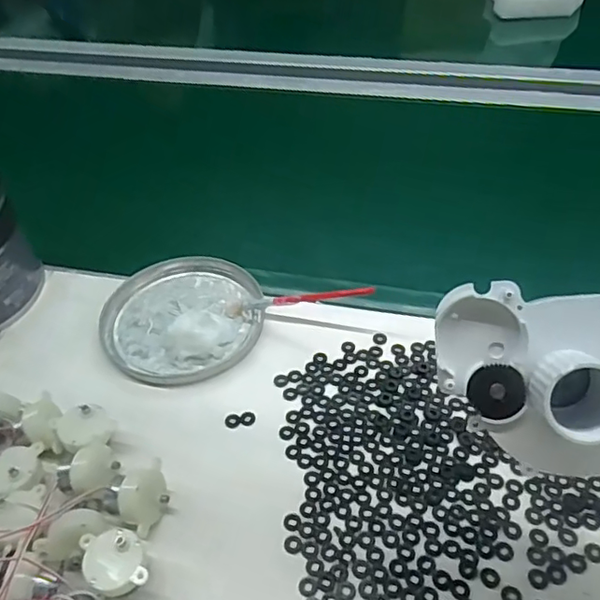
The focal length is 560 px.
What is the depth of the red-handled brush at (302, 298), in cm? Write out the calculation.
Edges: (226, 309), (374, 288)
Actual span across the view ≈ 11.9 cm
Apparent span = √((374 − 226)² + (309 − 288)²) = 149 px
Depth = focal length × actual span ÷ apparent span = 560 × 11.9 ÷ 149 = 44.7 cm
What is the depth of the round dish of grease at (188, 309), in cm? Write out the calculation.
Edges: (98, 322), (264, 321)
Actual span across the view ≈ 13.6 cm
Apparent span = √((264 − 98)² + (322 − 321)²) = 166 px
Depth = focal length × actual span ÷ apparent span = 560 × 13.6 ÷ 166 = 45.9 cm
